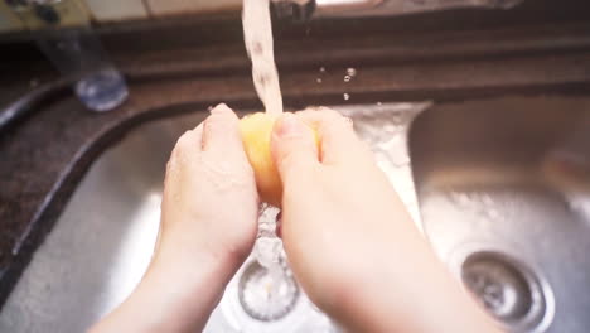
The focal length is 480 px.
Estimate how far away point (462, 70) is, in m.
0.64
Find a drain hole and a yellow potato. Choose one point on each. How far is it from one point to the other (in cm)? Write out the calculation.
Drain hole: at (267, 293), depth ≈ 60.9 cm
Yellow potato: at (262, 155), depth ≈ 38.0 cm
Difference across the image ≈ 16.9 cm
Depth difference = 60.9 - 38.0 = 22.9 cm
Straight-line distance = √(difference across the image² + depth difference²) = √(16.9² + 22.9²) = 28.5 cm
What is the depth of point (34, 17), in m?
0.64
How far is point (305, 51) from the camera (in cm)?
65.9
